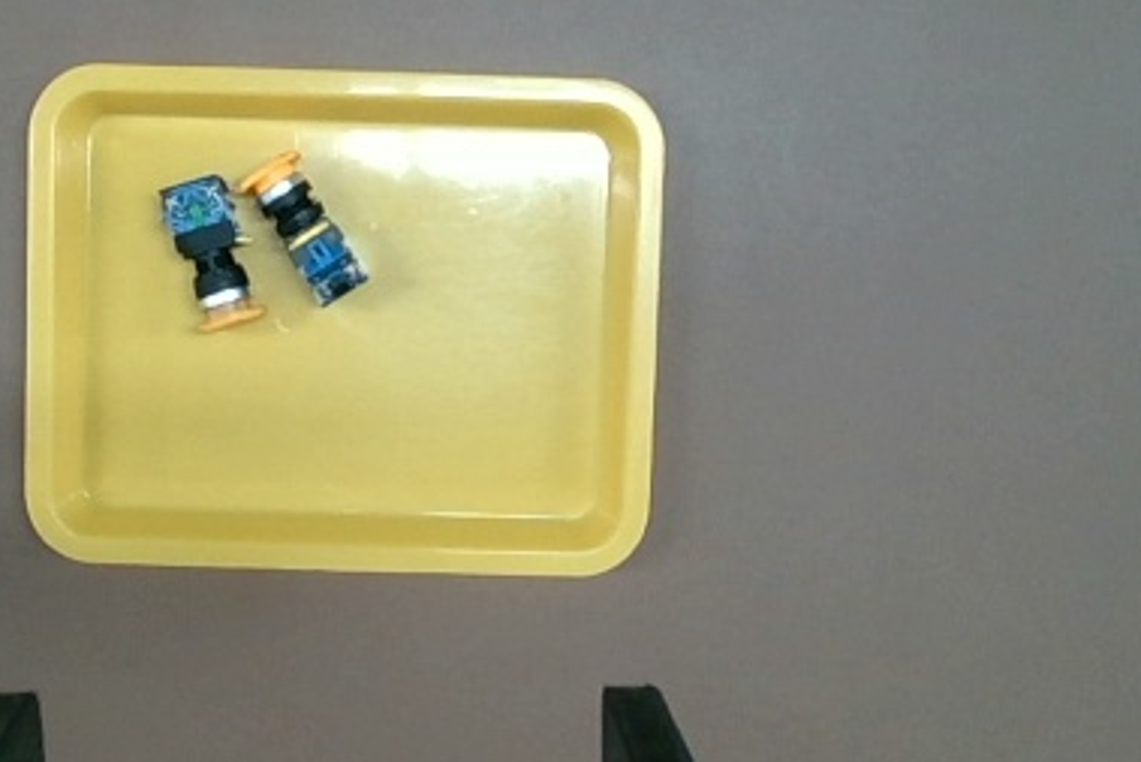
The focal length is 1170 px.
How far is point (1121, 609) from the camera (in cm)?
64.8
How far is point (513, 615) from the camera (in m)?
0.649
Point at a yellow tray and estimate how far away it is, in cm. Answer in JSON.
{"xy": [456, 417], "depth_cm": 64.5}
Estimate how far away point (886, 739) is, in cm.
65.3
